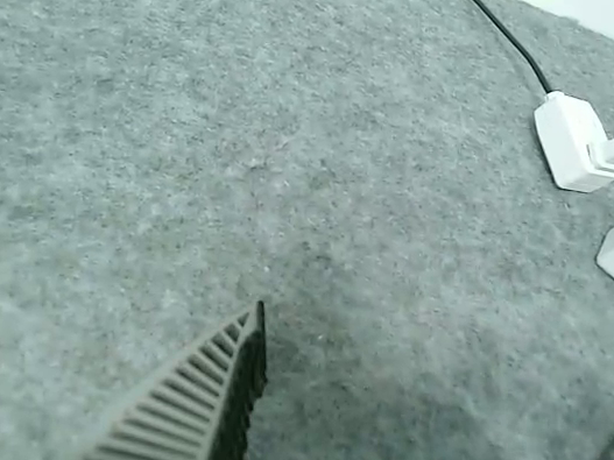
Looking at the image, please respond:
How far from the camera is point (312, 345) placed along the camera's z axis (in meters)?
0.181

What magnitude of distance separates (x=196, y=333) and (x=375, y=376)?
6.4 centimetres

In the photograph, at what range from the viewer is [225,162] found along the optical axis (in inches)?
8.40

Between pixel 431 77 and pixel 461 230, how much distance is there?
10.3cm

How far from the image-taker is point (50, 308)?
16.1 centimetres

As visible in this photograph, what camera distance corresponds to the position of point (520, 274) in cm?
23.5

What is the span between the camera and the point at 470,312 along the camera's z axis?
213mm

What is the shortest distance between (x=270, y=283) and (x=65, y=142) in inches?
3.55

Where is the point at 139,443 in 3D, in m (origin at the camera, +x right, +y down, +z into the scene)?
(-0.026, 0.033, 0.082)

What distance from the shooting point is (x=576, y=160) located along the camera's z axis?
265 millimetres

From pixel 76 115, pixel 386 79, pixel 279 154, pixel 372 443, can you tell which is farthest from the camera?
pixel 386 79

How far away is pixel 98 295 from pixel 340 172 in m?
0.113

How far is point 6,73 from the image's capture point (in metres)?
0.200

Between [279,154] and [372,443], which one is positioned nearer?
[372,443]

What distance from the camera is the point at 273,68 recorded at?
254 millimetres

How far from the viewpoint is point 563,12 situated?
1.281 feet

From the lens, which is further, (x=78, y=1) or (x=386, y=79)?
(x=386, y=79)

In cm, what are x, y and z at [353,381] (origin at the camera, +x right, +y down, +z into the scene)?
(1.6, 5.2, 18.0)

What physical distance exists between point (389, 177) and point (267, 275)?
83 mm

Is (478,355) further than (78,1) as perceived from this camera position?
No

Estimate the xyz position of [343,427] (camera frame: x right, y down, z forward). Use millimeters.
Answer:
(12, 64, 171)

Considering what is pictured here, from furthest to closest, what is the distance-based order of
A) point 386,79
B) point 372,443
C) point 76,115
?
point 386,79
point 76,115
point 372,443

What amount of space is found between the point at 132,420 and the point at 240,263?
105 millimetres
